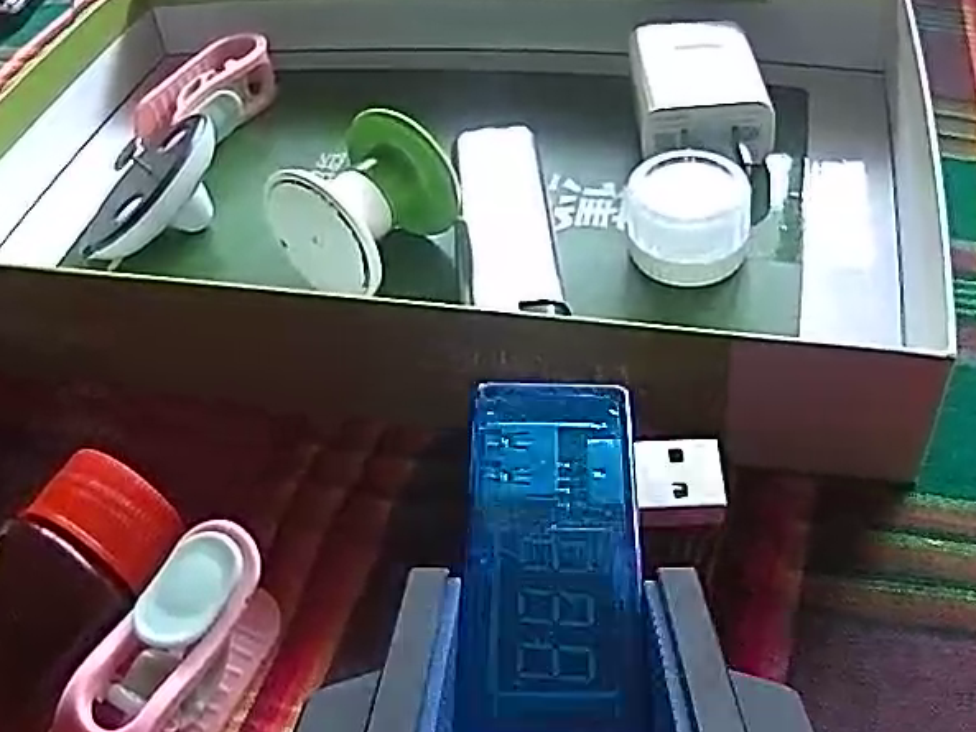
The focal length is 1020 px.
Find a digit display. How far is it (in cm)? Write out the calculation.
Position in the image: (560, 578)
Opposite edges: (460, 580), (644, 580)
Size in the image = 644 - 460 = 184 px
Physical size ≈ 2.2 cm
Depth = focal length · physical size / size in the image = 1020 · 2.2 / 184 = 12.2 cm
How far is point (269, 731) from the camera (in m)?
0.159
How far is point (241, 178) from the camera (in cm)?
26.7
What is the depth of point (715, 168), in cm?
22.3
